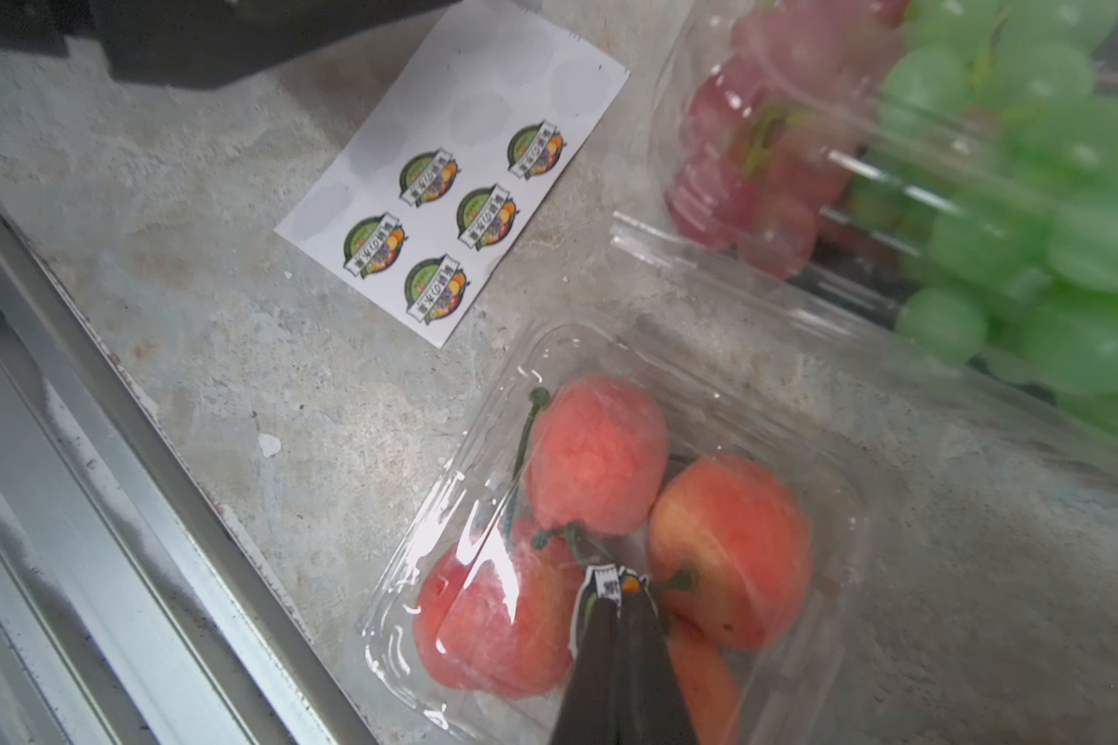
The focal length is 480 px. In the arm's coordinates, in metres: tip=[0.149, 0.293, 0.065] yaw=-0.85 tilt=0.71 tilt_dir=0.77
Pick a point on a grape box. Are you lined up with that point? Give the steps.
Grape box: pixel (1062, 187)
Where the gripper would land if lowered vertically: (626, 565)
Error right in the picture ≈ 0.080 m
Error up in the picture ≈ 0.073 m
Picture right, in the arm's axes = (cos(yaw), sin(yaw)) = (cos(-0.85), sin(-0.85)) = (0.660, -0.751)
Picture up, in the arm's axes = (-sin(yaw), cos(yaw)) = (0.751, 0.660)
Move = error right × picture right + error up × picture up = 0.080 × (0.660, -0.751) + 0.073 × (0.751, 0.660) = (0.108, -0.012) m
Target = tip + move = (0.149, 0.293) + (0.108, -0.012) = (0.257, 0.281) m
Distance to move = √(0.108² + (-0.012)²) = 0.109 m
Lined up (within 0.02 m)? 0.109 ≥ 0.02, so no
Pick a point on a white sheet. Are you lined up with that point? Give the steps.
White sheet: pixel (485, 76)
Where the gripper would land if lowered vertically: (626, 565)
Error right in the picture ≈ -0.054 m
Error up in the picture ≈ 0.163 m
Picture right, in the arm's axes = (cos(yaw), sin(yaw)) = (cos(-0.85), sin(-0.85)) = (0.660, -0.751)
Picture up, in the arm's axes = (-sin(yaw), cos(yaw)) = (0.751, 0.660)
Move = error right × picture right + error up × picture up = -0.054 × (0.660, -0.751) + 0.163 × (0.751, 0.660) = (0.087, 0.148) m
Target = tip + move = (0.149, 0.293) + (0.087, 0.148) = (0.236, 0.441) m
Distance to move = √(0.087² + 0.148²) = 0.172 m
Lined up (within 0.02 m)? 0.172 ≥ 0.02, so no
